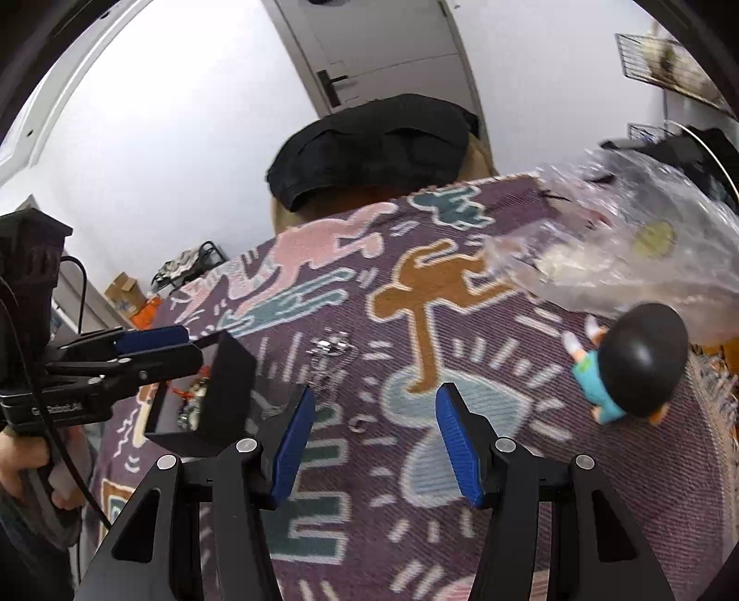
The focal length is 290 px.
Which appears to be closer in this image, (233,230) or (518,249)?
(518,249)

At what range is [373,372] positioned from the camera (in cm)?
24.3

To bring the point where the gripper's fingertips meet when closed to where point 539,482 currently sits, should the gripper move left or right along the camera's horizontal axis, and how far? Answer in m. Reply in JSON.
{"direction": "right", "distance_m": 0.046}

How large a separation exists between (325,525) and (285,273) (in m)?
0.343

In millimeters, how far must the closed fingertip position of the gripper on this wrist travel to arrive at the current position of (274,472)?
71

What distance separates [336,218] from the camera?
0.419 meters

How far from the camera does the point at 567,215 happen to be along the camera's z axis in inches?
8.63

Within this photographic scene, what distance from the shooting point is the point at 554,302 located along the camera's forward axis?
17.7cm

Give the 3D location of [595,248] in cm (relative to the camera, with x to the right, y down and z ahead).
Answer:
(15.9, -5.0, 15.5)

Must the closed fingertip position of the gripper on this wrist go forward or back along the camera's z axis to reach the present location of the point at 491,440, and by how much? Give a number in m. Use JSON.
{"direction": "back", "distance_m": 0.050}

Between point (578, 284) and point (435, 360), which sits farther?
point (435, 360)

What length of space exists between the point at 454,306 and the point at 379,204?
23.6cm

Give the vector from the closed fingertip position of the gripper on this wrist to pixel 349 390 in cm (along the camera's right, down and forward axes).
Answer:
(-2.2, 2.5, 10.8)

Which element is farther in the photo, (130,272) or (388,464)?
(130,272)

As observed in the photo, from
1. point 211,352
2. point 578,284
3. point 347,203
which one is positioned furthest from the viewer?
point 347,203

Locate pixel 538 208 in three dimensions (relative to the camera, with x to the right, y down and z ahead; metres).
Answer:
(0.217, -0.145, 0.311)

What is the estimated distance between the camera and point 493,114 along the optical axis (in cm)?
111.0

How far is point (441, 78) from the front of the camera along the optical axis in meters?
1.102

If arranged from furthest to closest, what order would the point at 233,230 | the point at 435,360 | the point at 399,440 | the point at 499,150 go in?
the point at 233,230 > the point at 499,150 > the point at 435,360 > the point at 399,440

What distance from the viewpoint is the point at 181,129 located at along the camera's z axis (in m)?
1.132

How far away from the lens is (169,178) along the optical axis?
1337mm

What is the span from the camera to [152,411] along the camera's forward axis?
0.228 meters

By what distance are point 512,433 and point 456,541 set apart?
81 mm

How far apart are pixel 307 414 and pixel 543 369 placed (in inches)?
6.94

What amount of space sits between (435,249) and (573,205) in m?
0.169

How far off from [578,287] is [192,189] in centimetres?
199.8

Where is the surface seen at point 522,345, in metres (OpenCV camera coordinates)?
(0.119, 0.022, 0.207)
